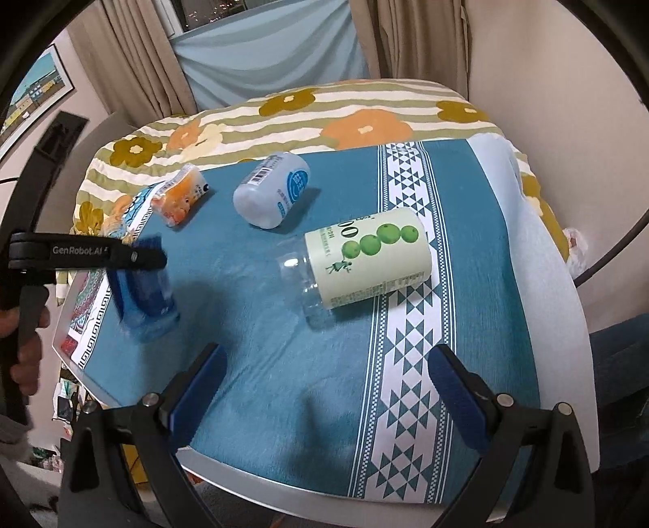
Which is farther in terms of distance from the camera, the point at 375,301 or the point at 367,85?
the point at 367,85

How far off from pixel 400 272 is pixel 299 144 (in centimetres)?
67.9

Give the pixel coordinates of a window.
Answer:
(211, 12)

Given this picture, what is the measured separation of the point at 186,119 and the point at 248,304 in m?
1.50

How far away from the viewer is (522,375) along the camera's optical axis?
14.3cm

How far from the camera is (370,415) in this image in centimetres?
16.2

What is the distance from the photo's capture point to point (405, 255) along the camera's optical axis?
0.534 feet

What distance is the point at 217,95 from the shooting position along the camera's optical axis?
118.7cm

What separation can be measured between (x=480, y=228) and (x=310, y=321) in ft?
0.64

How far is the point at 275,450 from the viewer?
0.16 metres

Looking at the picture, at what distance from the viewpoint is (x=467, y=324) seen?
178 mm

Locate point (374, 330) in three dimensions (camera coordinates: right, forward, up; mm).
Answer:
(39, 195, -43)

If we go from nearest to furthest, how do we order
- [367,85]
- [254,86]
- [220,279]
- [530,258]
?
[530,258] < [220,279] < [367,85] < [254,86]

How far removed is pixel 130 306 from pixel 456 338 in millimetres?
268

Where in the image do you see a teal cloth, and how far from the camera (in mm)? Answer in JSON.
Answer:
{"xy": [252, 260], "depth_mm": 255}

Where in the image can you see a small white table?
[584,365]

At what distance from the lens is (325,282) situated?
16.7cm

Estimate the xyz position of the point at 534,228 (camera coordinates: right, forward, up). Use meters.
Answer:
(0.163, 0.140, 0.038)

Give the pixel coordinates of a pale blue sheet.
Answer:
(267,61)

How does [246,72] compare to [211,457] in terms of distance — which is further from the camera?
[246,72]

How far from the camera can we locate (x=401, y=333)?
188mm
